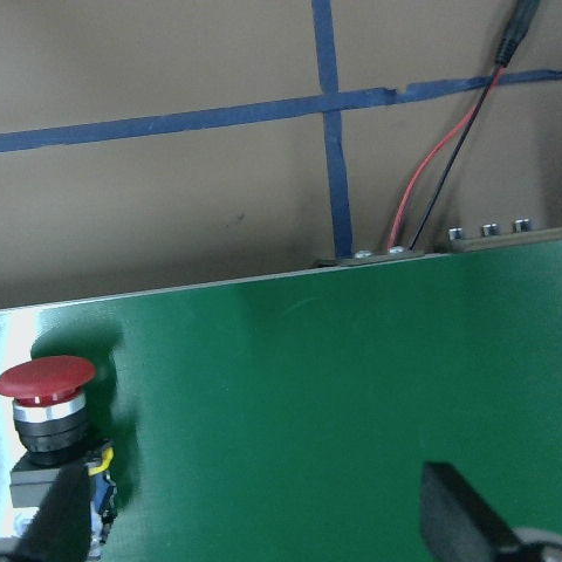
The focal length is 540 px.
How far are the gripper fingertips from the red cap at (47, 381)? 10.1 centimetres
